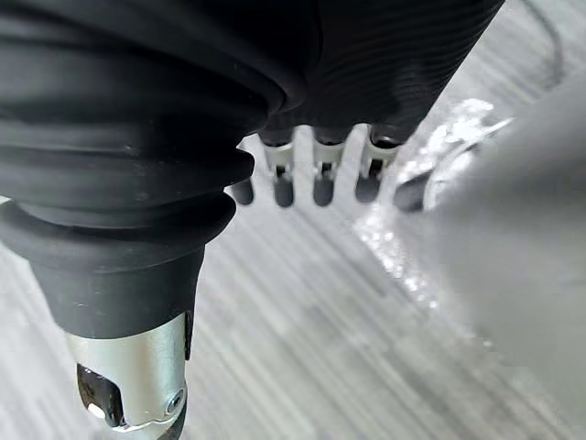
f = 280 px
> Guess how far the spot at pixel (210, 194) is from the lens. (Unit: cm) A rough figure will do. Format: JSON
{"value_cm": 7}
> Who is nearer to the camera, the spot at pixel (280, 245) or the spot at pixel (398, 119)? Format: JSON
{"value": "spot at pixel (398, 119)"}
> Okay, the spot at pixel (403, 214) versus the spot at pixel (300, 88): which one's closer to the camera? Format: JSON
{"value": "spot at pixel (300, 88)"}
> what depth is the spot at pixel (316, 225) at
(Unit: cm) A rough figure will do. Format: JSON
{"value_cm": 65}
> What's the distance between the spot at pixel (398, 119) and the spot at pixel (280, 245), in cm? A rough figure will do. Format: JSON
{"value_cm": 58}
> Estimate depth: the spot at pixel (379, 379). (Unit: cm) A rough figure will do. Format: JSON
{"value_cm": 63}
